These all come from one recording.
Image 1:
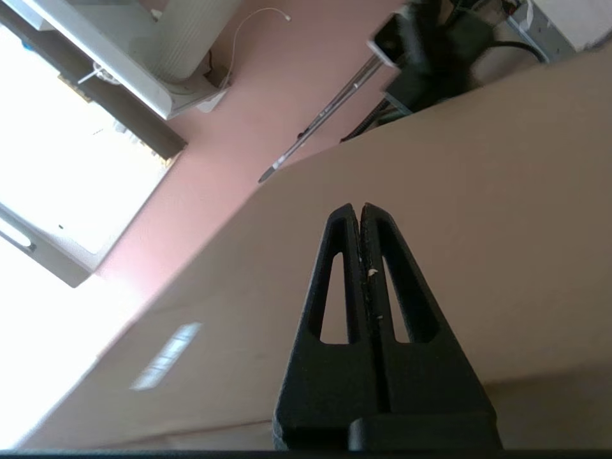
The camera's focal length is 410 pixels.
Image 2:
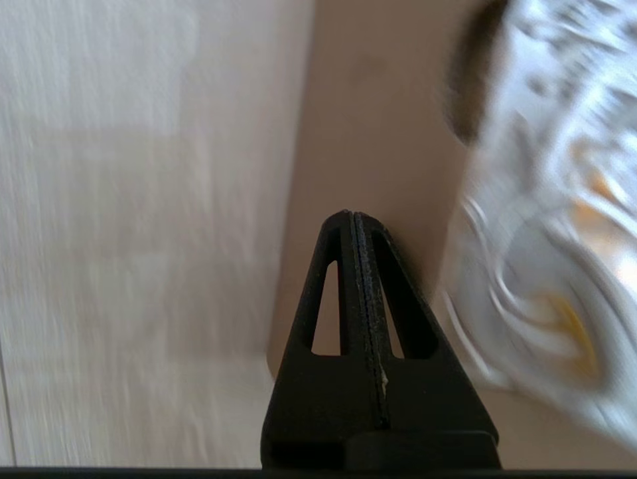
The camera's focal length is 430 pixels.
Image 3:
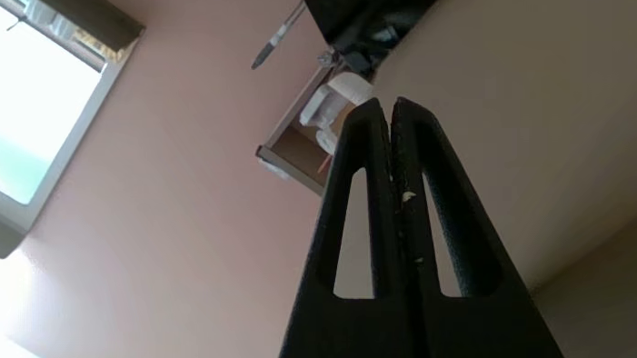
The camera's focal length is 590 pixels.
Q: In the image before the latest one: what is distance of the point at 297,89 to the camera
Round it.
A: Maybe 0.2 m.
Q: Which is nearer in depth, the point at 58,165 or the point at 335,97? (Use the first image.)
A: The point at 335,97 is closer to the camera.
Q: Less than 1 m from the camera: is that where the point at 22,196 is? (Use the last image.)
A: no
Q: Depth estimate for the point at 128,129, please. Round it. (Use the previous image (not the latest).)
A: It's 0.2 m away.
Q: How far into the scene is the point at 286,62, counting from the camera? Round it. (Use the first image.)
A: I'd say 1.4 m.
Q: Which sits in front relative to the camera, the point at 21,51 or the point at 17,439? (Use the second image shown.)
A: The point at 21,51 is nearer the lens.
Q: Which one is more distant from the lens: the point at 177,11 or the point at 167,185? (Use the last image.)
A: The point at 167,185 is the farther one.
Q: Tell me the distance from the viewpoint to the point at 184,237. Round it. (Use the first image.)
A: It's roughly 1.8 m from the lens.
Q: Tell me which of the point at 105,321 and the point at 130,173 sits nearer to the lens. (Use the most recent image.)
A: That would be the point at 130,173.
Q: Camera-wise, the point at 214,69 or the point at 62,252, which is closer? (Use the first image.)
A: The point at 214,69 is the nearer one.
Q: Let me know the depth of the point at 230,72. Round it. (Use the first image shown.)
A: Approximately 1.5 m.
